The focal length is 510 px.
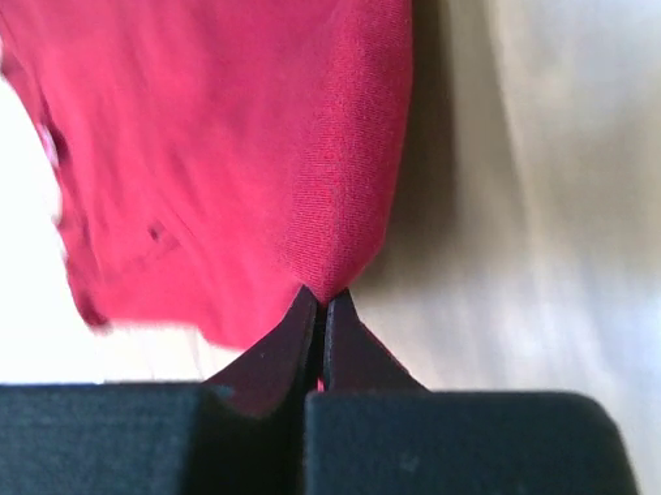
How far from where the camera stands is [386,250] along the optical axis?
0.716 feet

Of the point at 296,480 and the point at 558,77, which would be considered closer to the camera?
the point at 296,480

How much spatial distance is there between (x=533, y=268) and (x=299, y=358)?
0.11m

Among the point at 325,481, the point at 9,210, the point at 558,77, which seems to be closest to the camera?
the point at 325,481

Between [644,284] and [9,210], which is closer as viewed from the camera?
[644,284]

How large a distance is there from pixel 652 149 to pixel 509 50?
0.05 metres

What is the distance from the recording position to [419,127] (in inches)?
7.37

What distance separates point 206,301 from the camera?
0.33 metres

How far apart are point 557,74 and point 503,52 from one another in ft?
0.06

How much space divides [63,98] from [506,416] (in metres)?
0.43

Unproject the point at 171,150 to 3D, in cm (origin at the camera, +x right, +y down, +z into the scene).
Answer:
(-9.3, -5.7, 30.0)

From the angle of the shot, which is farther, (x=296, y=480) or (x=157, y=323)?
(x=157, y=323)

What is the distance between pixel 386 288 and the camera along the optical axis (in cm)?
22.5

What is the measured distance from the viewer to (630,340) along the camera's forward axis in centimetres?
15.9

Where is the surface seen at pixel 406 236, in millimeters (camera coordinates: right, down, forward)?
(31, -5, 208)

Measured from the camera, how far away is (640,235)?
147mm

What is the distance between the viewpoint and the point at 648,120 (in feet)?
0.45

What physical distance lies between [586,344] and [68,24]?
368 mm

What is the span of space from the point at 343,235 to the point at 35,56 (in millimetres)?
381

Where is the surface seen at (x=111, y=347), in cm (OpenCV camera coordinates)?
(-21.0, 9.5, 49.8)

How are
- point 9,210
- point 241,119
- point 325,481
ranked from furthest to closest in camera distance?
point 9,210
point 241,119
point 325,481

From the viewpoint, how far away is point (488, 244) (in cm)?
18.3

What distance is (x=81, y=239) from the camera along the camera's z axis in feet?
1.46
